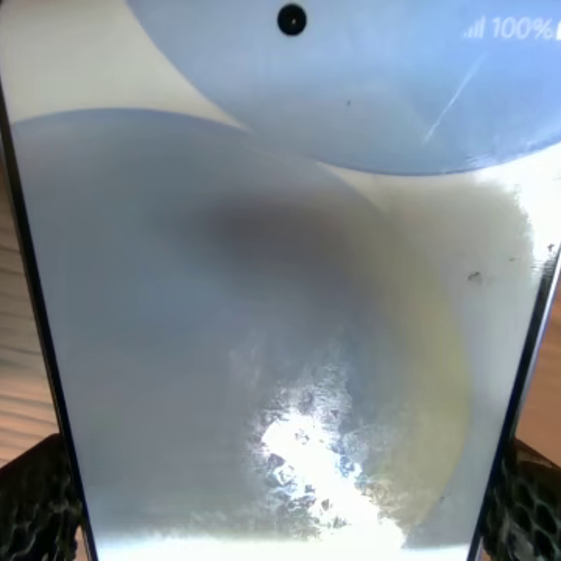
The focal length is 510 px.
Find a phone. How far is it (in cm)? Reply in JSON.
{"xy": [298, 165], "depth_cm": 6.6}
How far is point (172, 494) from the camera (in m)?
0.09
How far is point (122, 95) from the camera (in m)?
0.06
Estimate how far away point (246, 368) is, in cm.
7.8
